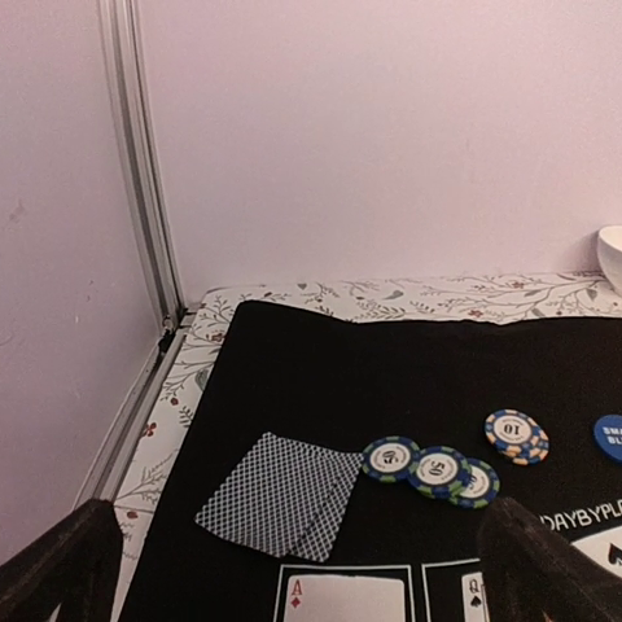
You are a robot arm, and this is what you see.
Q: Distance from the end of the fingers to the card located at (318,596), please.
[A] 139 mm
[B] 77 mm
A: A
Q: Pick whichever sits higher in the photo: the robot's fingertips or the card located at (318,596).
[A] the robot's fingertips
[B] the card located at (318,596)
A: A
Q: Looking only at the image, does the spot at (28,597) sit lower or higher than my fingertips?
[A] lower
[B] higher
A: A
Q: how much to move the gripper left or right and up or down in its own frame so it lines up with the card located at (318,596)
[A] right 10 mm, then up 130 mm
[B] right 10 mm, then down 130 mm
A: B
